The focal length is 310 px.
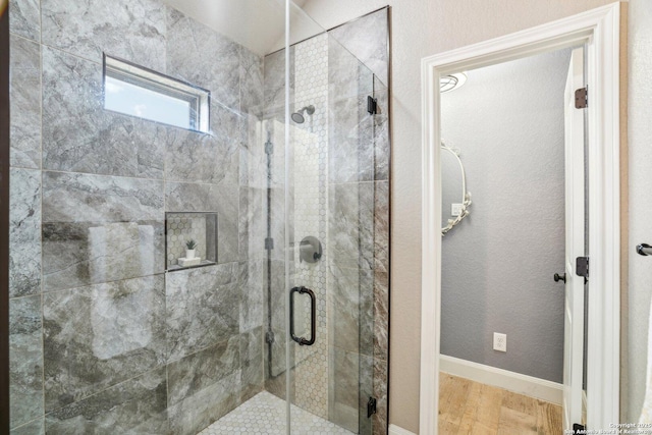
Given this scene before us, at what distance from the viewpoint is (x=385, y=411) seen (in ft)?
5.53

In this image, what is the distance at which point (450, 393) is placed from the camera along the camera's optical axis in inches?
88.4

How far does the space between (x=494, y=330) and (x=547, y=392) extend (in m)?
0.48

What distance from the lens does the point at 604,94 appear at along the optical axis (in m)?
1.19

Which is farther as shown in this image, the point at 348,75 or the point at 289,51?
the point at 348,75

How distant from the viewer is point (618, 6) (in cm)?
117

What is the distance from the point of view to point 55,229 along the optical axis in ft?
3.81

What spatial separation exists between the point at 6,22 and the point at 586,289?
2.38m

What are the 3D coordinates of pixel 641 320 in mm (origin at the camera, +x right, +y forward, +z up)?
(1058, 1025, -345)

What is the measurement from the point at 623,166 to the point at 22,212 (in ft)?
7.25

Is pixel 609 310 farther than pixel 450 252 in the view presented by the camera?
No

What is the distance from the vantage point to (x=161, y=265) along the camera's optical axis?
147 cm

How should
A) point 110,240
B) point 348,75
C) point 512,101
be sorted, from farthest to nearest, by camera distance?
point 512,101 > point 348,75 > point 110,240

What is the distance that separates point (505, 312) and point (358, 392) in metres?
1.34

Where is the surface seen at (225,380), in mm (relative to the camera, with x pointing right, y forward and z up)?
(-545, 1659, -885)

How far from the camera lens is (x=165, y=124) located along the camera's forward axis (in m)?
1.44

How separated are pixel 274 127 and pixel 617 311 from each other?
156 centimetres

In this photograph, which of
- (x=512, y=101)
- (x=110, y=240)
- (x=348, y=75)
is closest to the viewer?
(x=110, y=240)

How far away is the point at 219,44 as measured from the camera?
5.08ft

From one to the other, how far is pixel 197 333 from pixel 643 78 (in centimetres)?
210

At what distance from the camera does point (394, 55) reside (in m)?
1.67

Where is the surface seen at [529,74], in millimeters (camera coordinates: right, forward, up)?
(1462, 2197, 1026)
